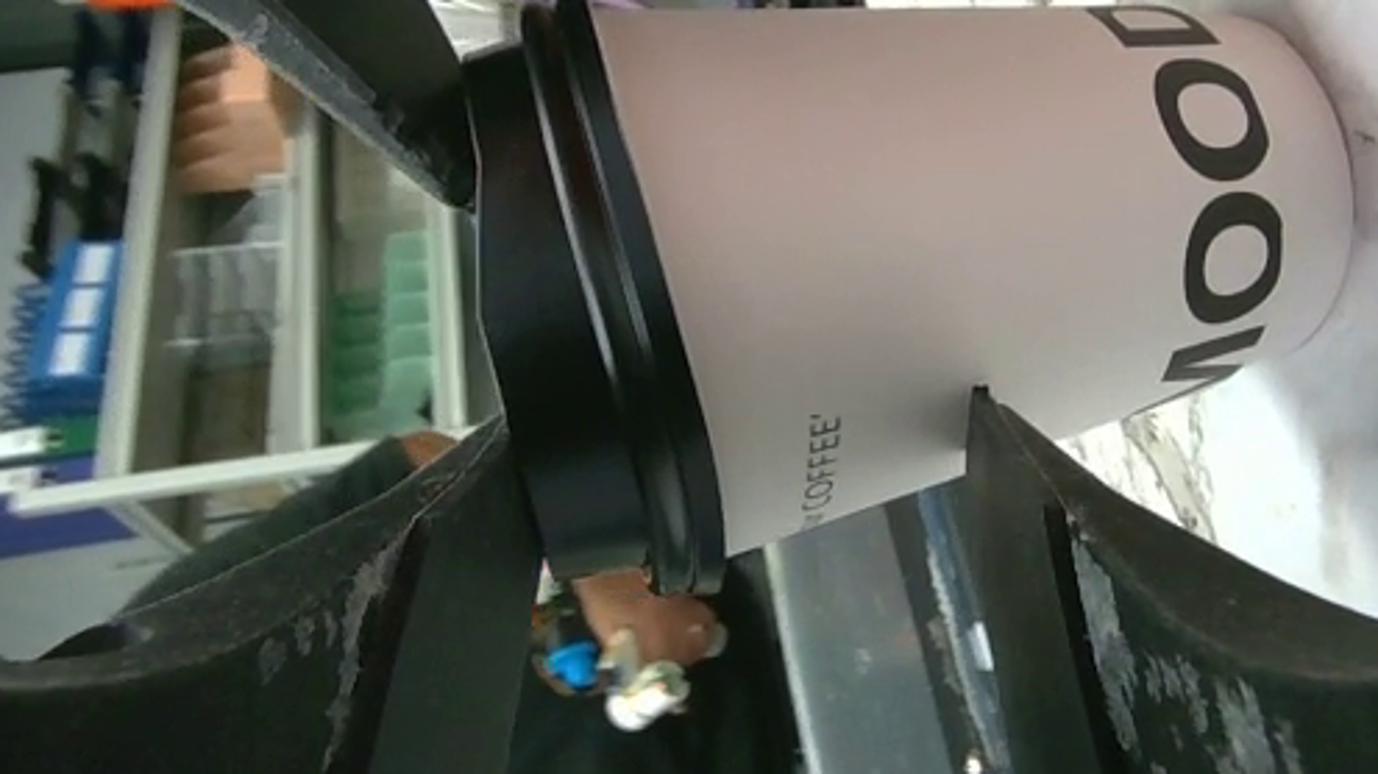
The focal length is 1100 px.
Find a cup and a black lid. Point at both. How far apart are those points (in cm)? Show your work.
Cup: at (808, 226), depth: about 13.3 cm
Black lid: at (572, 293), depth: about 12.7 cm
Offset across the image: about 2.9 cm
Depth offset = 13.3 - 12.7 = 0.6 cm
Straight-line distance = sqrt(offset across the image^2 + depth offset^2) = sqrt(2.9^2 + 0.6^2) = 3.0 cm
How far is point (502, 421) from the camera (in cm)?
13.6
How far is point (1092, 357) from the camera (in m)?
0.15
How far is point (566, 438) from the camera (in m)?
0.13
